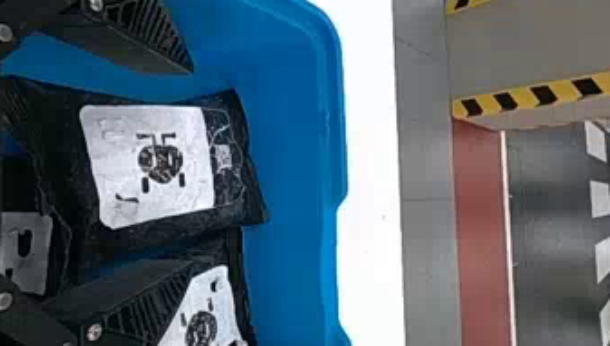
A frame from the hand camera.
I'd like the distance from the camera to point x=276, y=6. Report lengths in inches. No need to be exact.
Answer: Somewhere near 9 in.
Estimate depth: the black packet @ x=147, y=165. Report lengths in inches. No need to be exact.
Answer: 7 in or so.
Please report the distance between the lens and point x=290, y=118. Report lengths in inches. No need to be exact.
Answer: About 10 in from the camera.
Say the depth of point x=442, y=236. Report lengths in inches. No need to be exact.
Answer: Around 80 in.
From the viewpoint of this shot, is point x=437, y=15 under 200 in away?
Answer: yes
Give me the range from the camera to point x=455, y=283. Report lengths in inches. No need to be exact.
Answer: 83 in or so.
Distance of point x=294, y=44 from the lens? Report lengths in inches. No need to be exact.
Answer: Around 10 in.
